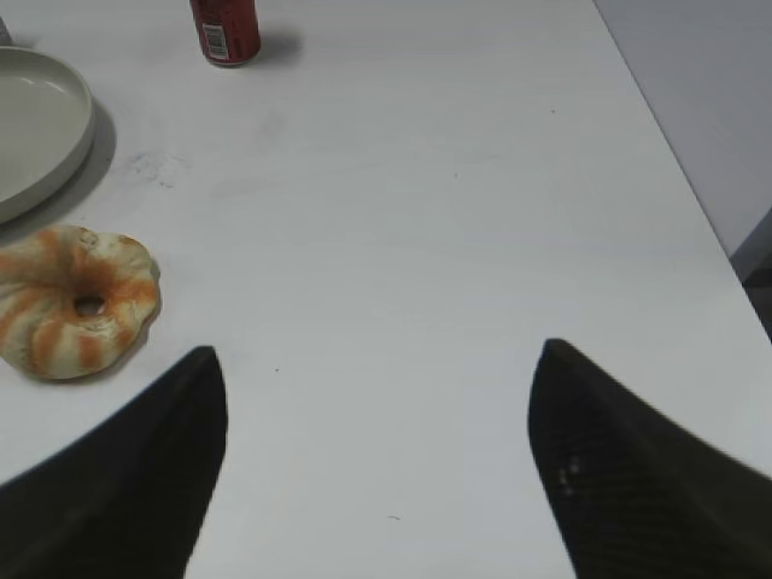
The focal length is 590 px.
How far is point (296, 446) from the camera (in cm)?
34.1
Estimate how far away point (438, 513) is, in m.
0.314
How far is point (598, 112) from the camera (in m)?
0.497
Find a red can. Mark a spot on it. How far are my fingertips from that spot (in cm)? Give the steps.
Where the fingertips would meet: at (383, 391), depth ≈ 12.1 cm
Red can: at (226, 29), depth ≈ 52.5 cm
Ahead = object depth - fingertip depth = 52.5 - 12.1 = 40.4 cm
Right of the fingertips ≈ -14.2 cm
Down from the fingertips ≈ -23.5 cm
Total distance = √(ahead² + right² + down²) = √(40.4² + (-14.2)² + (-23.5)²) = 48.8 cm
